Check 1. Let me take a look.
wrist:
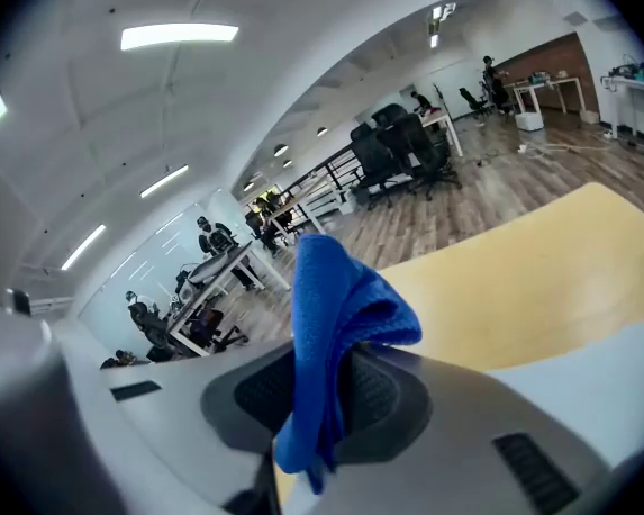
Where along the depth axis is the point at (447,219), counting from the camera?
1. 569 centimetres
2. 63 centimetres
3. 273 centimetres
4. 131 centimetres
4.
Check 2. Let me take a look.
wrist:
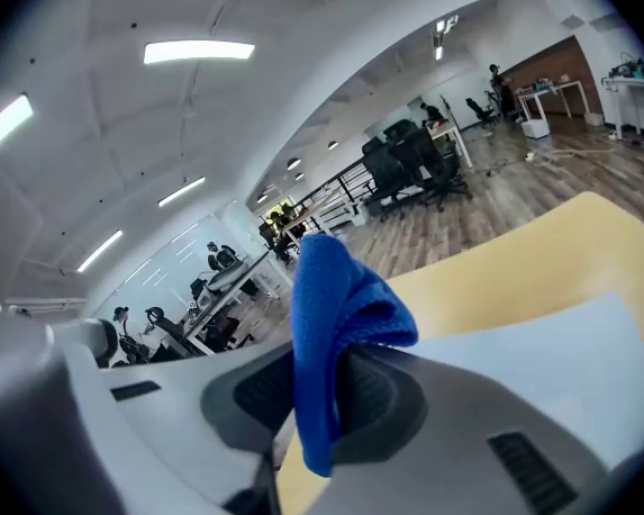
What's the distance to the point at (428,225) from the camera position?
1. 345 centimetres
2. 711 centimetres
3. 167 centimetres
3.
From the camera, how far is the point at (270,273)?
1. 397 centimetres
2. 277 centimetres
1.
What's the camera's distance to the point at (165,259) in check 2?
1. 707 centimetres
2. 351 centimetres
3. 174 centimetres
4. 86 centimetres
2.
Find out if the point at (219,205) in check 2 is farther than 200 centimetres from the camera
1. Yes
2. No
1.
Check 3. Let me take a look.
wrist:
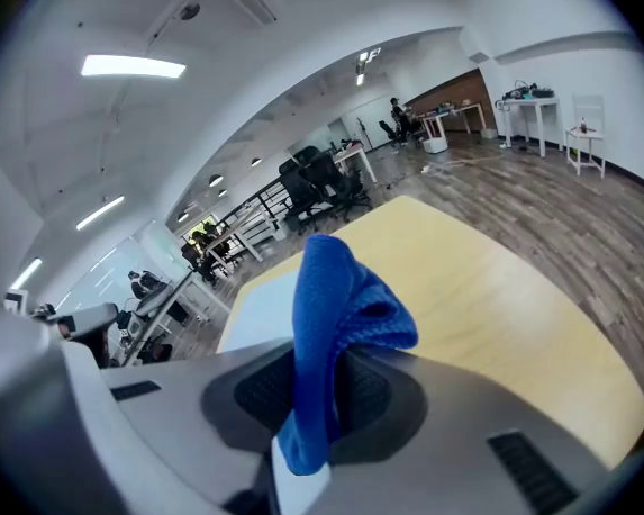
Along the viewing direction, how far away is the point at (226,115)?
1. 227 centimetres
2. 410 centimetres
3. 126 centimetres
1.
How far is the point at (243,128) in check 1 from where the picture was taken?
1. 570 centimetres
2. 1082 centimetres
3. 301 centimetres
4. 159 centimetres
3.
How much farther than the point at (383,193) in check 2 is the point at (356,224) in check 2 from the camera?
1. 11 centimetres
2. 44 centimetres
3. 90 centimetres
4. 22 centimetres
3.
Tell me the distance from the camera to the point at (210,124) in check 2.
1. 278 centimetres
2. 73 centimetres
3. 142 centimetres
1.
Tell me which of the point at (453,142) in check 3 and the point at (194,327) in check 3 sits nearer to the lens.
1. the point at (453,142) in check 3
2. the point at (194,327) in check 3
2.
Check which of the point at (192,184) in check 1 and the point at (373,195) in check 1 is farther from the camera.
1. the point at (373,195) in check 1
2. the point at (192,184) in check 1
2.
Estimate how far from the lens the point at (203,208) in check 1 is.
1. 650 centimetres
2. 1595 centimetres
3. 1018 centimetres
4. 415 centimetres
4.
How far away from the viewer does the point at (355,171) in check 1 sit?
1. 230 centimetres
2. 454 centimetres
1.
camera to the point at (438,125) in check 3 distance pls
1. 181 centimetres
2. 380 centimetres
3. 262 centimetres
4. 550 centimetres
3.
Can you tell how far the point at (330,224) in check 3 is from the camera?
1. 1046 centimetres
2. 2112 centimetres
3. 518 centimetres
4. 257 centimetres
4.
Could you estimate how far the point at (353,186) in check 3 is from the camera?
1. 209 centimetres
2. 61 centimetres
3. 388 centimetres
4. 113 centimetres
1.
